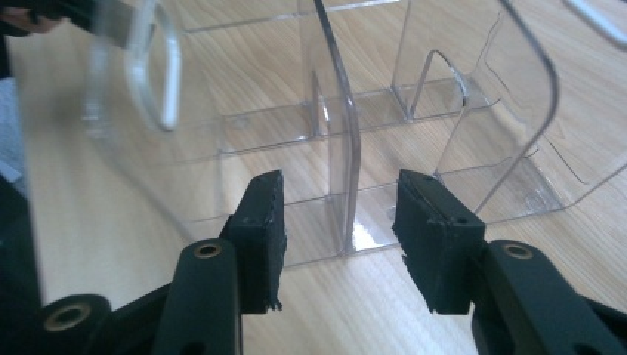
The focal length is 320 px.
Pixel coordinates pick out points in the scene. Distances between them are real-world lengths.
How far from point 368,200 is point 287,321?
99mm

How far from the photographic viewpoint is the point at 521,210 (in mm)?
224

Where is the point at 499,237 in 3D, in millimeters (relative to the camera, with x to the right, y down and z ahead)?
(125, 40, 214)

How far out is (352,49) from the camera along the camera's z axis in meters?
0.327

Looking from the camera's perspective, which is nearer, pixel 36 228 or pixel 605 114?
pixel 36 228

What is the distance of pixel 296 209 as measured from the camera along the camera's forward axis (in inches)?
9.14

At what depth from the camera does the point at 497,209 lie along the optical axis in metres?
0.226

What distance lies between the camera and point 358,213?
22.8cm

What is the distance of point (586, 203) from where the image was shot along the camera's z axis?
0.225 meters

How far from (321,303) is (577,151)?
0.229 m

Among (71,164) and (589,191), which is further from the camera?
(71,164)

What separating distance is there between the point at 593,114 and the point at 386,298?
9.44 inches

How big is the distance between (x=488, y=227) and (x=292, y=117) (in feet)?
0.571

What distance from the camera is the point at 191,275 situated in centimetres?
6.1

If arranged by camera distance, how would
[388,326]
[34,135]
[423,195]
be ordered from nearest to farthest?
[423,195], [388,326], [34,135]

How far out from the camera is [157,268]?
0.700 feet

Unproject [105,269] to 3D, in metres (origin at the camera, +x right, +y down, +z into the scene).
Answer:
(-0.139, 0.062, 0.214)

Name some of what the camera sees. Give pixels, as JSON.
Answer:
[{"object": "box", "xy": [336, 133]}]
